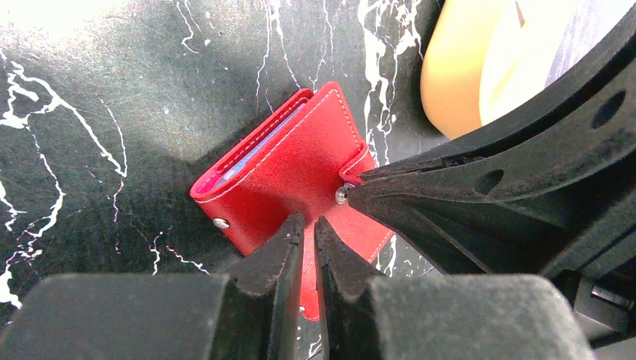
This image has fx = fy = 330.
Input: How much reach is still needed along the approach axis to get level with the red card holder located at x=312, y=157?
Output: 0.019 meters.
